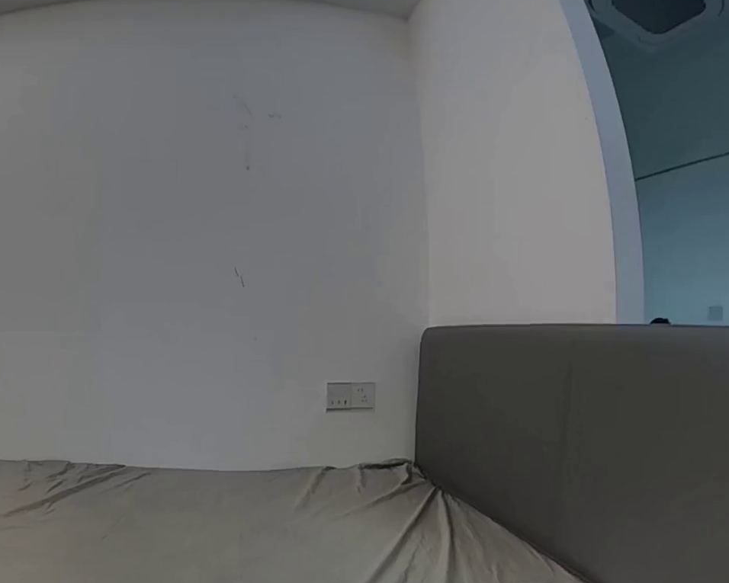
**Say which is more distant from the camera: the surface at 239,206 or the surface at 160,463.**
surface at 239,206

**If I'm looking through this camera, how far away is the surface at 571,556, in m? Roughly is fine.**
0.7

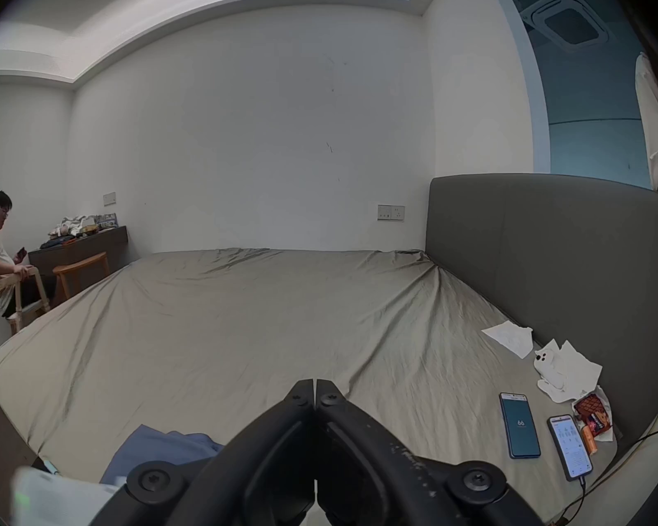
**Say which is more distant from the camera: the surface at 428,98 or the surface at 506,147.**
surface at 428,98

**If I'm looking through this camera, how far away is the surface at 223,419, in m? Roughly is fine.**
0.3

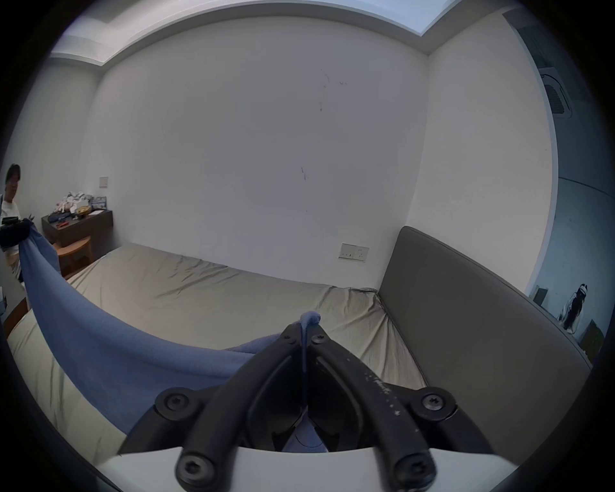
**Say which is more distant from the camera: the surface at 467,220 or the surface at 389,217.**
surface at 389,217

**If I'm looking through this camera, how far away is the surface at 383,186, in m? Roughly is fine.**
1.0

